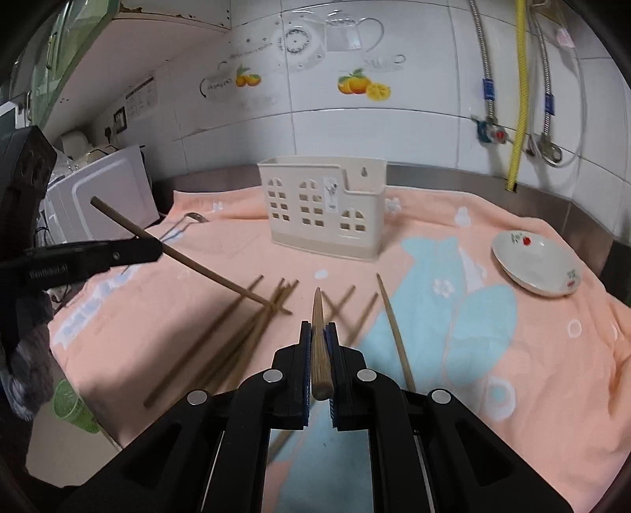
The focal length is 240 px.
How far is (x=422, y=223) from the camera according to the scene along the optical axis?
0.439 m

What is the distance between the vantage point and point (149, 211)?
22.22 inches

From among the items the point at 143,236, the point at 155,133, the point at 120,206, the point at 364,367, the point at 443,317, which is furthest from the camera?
the point at 155,133

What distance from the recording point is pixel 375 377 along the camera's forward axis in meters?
0.079

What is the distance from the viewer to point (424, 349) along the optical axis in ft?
0.730

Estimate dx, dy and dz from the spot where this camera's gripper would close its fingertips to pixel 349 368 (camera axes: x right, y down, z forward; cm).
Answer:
(1.2, 0.2, -4.1)

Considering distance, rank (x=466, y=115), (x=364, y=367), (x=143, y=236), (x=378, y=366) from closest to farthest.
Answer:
(x=364, y=367), (x=143, y=236), (x=378, y=366), (x=466, y=115)

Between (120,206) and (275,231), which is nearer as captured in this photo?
(275,231)

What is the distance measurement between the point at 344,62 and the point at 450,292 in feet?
1.437

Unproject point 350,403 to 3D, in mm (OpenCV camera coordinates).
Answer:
(12, 45, 71)

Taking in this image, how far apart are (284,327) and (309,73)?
1.499 feet

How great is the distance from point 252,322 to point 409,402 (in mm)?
229

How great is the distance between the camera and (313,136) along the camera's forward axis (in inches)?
17.45

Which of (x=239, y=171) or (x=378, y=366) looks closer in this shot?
(x=378, y=366)

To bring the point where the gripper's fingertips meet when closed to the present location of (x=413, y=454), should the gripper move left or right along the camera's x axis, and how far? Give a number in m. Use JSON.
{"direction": "right", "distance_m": 0.024}

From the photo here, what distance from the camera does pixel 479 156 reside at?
0.355 meters

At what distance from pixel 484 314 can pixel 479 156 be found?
315 millimetres

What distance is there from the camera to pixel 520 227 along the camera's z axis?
33.8cm

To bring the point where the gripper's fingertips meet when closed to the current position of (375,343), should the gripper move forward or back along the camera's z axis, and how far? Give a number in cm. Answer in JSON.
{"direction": "forward", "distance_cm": 10.9}

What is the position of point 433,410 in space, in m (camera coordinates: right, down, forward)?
(0.037, 0.044, 0.060)

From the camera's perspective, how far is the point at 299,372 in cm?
8.3

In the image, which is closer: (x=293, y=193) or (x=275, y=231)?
(x=293, y=193)

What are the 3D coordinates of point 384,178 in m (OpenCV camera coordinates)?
(0.100, -0.127, 0.320)

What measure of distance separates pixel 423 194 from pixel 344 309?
0.283 m

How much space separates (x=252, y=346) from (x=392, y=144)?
1.372ft

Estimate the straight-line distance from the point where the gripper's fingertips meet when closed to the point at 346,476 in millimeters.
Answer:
124

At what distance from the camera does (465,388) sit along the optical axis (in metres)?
0.175
